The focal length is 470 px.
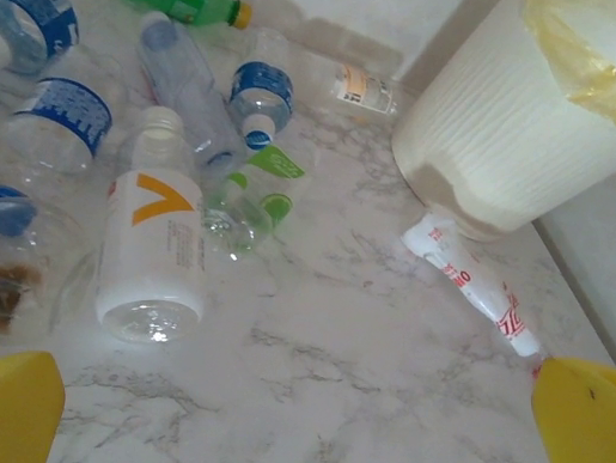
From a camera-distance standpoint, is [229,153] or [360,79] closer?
[229,153]

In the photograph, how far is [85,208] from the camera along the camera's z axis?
341mm

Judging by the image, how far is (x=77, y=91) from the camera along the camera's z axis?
32.4 cm

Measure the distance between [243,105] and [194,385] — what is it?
268 millimetres

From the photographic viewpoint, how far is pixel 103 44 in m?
0.449

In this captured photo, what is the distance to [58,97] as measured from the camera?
1.030 ft

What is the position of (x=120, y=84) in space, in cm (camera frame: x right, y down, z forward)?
(-15.9, -12.4, 38.9)

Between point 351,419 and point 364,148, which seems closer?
point 351,419

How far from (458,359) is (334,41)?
47.5 centimetres

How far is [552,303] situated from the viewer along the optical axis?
2.142 ft

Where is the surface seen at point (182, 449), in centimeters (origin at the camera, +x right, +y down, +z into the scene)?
(-7.8, 13.5, 28.5)

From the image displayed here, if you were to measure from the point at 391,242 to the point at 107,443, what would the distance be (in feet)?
1.157

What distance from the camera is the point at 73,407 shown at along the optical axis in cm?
26.4

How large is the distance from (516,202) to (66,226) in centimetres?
48.4

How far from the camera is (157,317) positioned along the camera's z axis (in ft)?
0.898

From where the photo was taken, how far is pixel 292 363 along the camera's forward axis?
36.4cm

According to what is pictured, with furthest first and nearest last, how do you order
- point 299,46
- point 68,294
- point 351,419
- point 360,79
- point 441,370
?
1. point 299,46
2. point 360,79
3. point 441,370
4. point 351,419
5. point 68,294

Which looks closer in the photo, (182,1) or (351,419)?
(351,419)

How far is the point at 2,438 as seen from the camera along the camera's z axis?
0.251 ft

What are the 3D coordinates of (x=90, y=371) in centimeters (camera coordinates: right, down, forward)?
(-13.3, 8.6, 28.0)

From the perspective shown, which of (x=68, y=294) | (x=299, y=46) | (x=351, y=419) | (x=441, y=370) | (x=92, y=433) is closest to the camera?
(x=92, y=433)

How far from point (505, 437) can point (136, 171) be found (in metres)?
0.409

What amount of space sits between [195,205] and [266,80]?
0.633 ft
